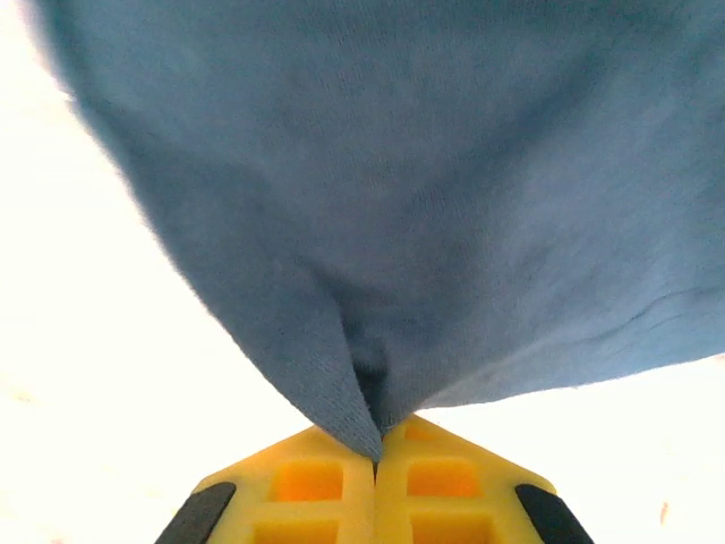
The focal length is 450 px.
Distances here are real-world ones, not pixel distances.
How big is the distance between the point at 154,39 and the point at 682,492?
183 millimetres

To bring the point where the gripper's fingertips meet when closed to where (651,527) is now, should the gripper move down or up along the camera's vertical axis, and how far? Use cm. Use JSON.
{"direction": "down", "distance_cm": 4.9}

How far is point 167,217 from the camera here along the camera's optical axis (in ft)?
0.281

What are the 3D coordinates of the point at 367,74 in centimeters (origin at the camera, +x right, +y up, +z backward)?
(0.0, 3.4, -7.7)

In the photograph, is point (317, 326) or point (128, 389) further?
point (128, 389)

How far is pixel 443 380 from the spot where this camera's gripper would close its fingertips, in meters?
0.019

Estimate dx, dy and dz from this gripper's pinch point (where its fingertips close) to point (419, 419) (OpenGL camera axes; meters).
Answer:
(0.009, 0.006, 0.006)

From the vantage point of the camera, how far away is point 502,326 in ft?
0.320

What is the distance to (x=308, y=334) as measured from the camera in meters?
0.085

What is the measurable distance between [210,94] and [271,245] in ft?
0.096

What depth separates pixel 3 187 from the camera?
0.085 meters

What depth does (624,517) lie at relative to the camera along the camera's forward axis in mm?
142

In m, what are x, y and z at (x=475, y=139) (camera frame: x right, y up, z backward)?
(0.020, 0.025, -0.083)

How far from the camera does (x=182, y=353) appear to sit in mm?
104

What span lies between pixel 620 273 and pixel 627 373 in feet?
0.105

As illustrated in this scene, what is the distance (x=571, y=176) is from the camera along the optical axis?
0.087m

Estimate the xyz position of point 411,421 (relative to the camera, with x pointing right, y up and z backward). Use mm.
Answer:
(8, -28, -84)

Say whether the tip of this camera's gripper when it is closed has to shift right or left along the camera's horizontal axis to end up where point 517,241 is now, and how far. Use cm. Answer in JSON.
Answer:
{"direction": "right", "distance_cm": 2.9}

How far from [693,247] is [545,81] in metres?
0.050

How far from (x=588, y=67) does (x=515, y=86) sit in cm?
1.3

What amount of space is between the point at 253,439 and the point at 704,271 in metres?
0.116

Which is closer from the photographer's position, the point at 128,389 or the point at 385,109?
the point at 385,109

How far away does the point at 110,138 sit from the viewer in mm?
80

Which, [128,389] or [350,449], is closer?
[350,449]

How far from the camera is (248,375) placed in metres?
0.108
